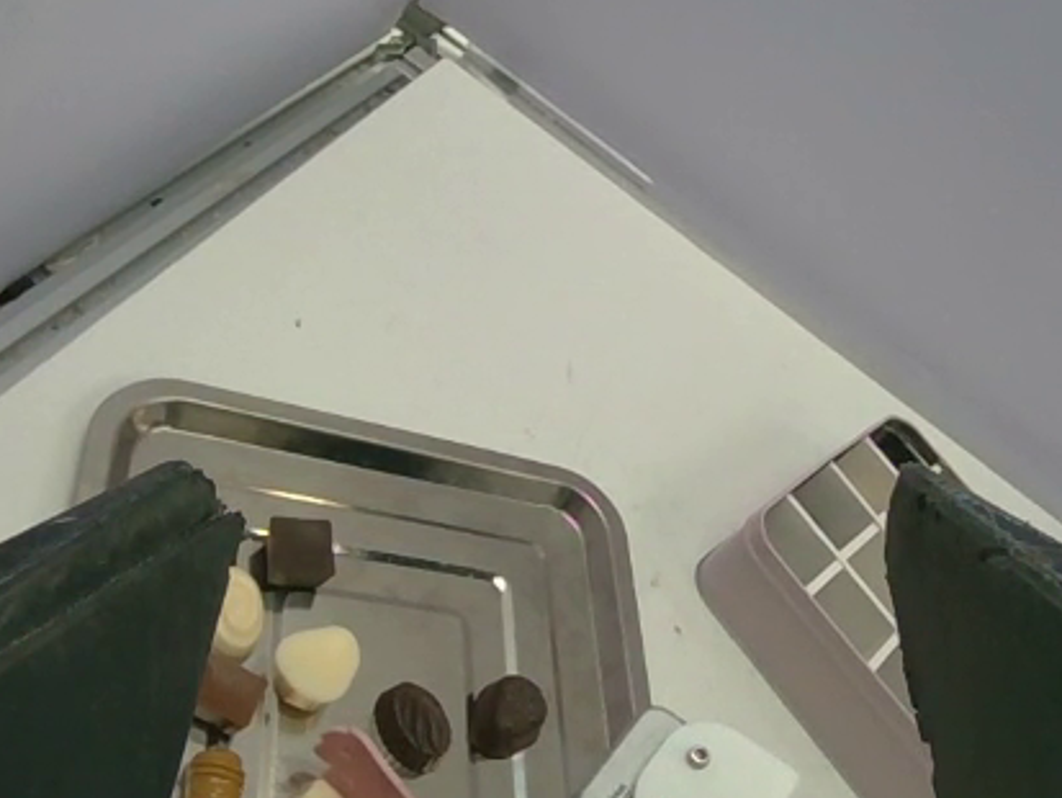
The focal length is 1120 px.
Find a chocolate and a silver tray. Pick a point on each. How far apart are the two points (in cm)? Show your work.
Chocolate: pixel (410, 722), depth ~ 44.5 cm
Silver tray: pixel (479, 593), depth ~ 51.5 cm
Offset in the image plane ~ 4.3 cm
Depth offset = 51.5 - 44.5 = 7.0 cm
Total distance = sqrt(offset in the image plane**2 + depth offset**2) = sqrt(4.3**2 + 7.0**2) = 8.2 cm
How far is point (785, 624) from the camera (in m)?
0.552
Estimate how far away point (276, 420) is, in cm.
49.8
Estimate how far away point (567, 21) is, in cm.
78.0
